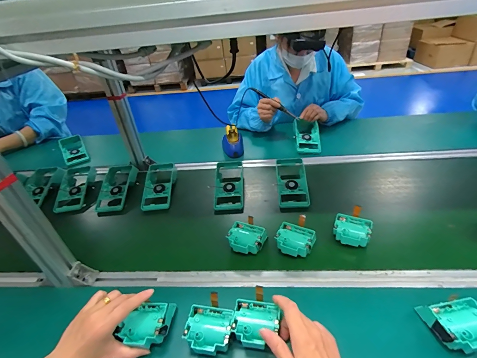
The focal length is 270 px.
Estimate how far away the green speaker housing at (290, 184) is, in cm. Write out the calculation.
Opposite edges: (290, 158), (295, 208)
Real size ≈ 14.7 cm
Apparent size = sqrt((295 - 290)^2 + (208 - 158)^2) = 50 px
Depth = focal length * real size / apparent size = 270 * 14.7 / 50 = 79.4 cm
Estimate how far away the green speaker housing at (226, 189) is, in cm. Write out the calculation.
Opposite edges: (229, 161), (228, 210)
Real size ≈ 14.8 cm
Apparent size = sqrt((229 - 228)^2 + (210 - 161)^2) = 49 px
Depth = focal length * real size / apparent size = 270 * 14.8 / 49 = 81.6 cm
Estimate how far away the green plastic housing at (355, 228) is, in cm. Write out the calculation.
Opposite edges: (333, 226), (371, 235)
Real size ≈ 8.6 cm
Apparent size = sqrt((371 - 333)^2 + (235 - 226)^2) = 39 px
Depth = focal length * real size / apparent size = 270 * 8.6 / 39 = 59.5 cm
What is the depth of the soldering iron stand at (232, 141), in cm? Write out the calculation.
Opposite edges: (230, 125), (234, 158)
Real size ≈ 12.3 cm
Apparent size = sqrt((234 - 230)^2 + (158 - 125)^2) = 33 px
Depth = focal length * real size / apparent size = 270 * 12.3 / 33 = 100.6 cm
